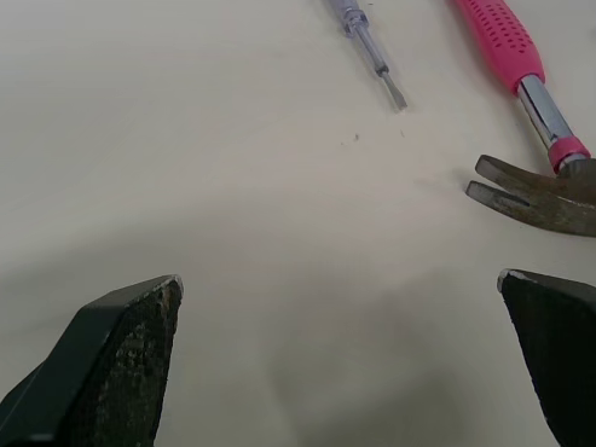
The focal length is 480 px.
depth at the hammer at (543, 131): 17cm.
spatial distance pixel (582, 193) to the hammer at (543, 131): 3cm.
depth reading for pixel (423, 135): 17cm.
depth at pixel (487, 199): 15cm.
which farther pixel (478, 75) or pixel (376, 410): Pixel (478, 75).
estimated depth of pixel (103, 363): 6cm.
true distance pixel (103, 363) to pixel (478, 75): 19cm.
